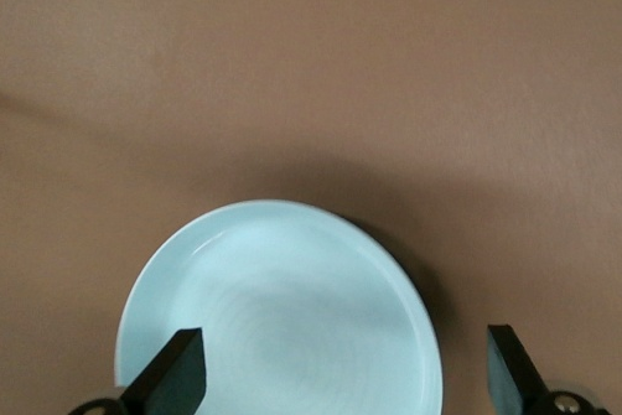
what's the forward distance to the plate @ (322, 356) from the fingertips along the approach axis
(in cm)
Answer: 9.6 cm
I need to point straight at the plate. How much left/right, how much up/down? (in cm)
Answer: 1.9 cm left, 6.1 cm down
